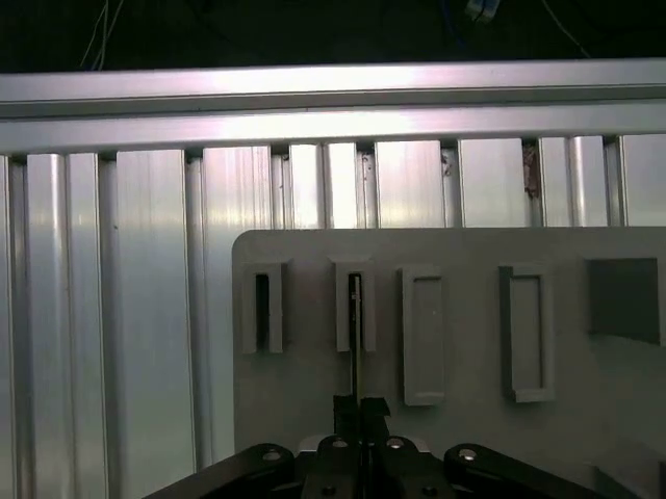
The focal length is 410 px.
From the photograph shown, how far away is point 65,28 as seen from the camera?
101.3 centimetres

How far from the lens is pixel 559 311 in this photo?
0.610ft

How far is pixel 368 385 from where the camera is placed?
7.12 inches

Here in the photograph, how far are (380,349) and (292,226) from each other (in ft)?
0.224

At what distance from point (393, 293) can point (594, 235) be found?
98mm

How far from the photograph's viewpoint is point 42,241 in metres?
0.187

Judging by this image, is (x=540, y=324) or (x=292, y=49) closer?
(x=540, y=324)

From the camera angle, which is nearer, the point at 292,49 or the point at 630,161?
the point at 630,161

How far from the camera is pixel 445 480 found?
9.1cm

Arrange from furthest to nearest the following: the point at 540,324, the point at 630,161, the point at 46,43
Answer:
the point at 46,43, the point at 630,161, the point at 540,324

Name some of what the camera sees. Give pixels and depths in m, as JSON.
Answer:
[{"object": "ram", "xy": [354, 333], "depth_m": 0.174}]

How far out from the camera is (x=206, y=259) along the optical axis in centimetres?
19.0

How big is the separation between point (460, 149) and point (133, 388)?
188 millimetres

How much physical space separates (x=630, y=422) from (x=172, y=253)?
0.731 feet

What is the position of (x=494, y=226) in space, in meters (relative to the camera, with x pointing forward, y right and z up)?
(0.192, 0.076, 0.014)

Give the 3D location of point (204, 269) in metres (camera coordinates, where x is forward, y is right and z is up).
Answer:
(0.190, -0.058, -0.006)

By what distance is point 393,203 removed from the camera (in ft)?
0.631

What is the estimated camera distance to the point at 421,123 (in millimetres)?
194
